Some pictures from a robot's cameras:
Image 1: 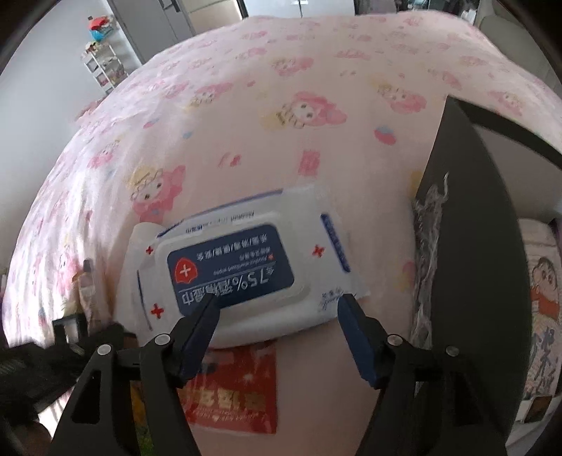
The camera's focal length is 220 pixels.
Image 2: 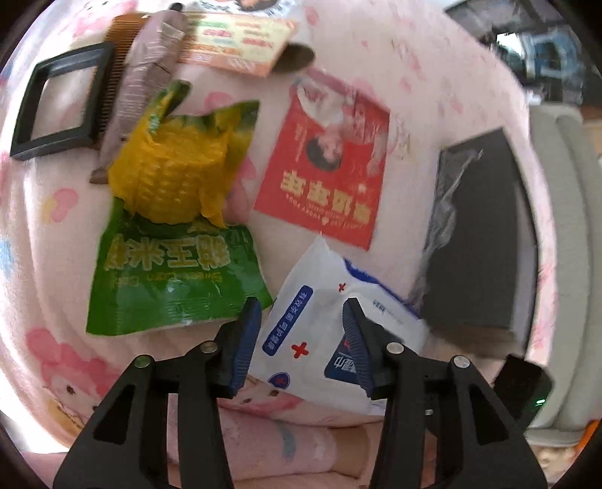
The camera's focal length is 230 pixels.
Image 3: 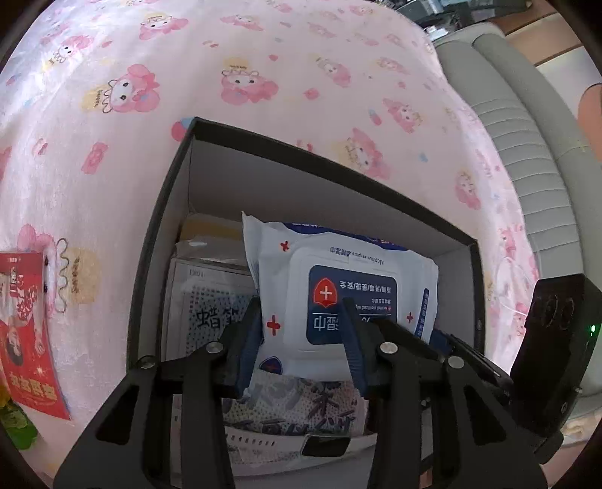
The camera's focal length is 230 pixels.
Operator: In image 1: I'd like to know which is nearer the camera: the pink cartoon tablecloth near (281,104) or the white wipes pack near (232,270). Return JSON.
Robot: {"estimate": "white wipes pack"}
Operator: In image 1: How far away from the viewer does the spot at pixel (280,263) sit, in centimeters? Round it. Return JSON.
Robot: {"estimate_cm": 13}
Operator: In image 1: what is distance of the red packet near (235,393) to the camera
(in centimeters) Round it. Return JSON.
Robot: {"estimate_cm": 11}
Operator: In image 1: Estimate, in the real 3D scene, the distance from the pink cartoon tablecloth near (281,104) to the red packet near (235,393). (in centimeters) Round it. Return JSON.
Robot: {"estimate_cm": 29}
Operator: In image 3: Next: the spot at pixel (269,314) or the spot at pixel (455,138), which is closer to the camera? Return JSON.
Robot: {"estimate": "spot at pixel (269,314)"}
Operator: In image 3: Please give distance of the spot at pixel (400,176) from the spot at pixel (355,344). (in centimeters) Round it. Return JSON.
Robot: {"estimate_cm": 24}
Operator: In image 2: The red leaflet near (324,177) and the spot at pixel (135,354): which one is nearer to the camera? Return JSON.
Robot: {"estimate": "spot at pixel (135,354)"}
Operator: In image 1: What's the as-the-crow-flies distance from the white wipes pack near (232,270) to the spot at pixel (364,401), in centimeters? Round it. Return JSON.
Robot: {"estimate_cm": 12}
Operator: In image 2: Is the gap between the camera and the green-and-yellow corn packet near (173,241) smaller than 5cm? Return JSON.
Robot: {"estimate": false}
